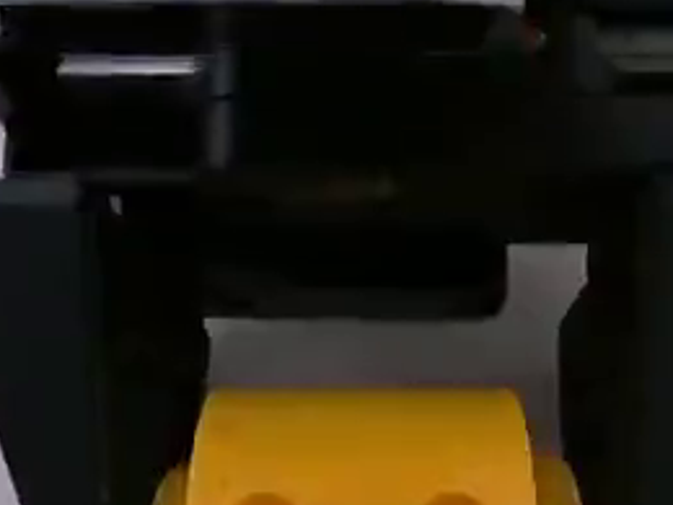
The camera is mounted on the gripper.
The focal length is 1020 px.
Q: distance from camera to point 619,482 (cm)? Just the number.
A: 11.1
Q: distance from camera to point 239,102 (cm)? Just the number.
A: 11.3
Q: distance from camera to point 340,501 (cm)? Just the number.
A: 9.6
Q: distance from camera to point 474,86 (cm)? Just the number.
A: 11.2
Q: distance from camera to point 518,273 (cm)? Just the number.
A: 19.2
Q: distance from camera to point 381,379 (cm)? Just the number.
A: 17.9
